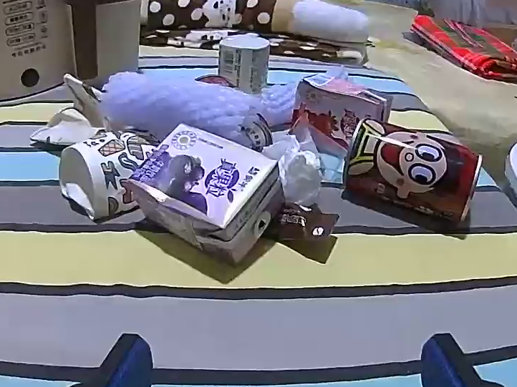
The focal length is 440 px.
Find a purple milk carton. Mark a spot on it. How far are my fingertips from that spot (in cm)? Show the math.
Where the fingertips would meet: at (289, 336), depth ~ 13.1 cm
Purple milk carton: at (209, 192), depth ~ 22.0 cm
Forward = object depth - fingertip depth = 22.0 - 13.1 = 8.9 cm
Right of the fingertips ~ -4.1 cm
Down from the fingertips ~ -5.0 cm
Distance = sqrt(forward**2 + right**2 + down**2) = sqrt(8.9**2 + (-4.1)**2 + (-5.0)**2) = 11.0 cm
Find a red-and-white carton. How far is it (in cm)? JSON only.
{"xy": [341, 107], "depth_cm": 33.1}
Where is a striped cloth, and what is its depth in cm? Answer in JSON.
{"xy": [167, 301], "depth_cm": 20.9}
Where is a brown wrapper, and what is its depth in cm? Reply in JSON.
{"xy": [306, 225], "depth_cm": 24.9}
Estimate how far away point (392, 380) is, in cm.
18.5
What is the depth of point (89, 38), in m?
0.361
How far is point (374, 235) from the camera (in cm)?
27.1
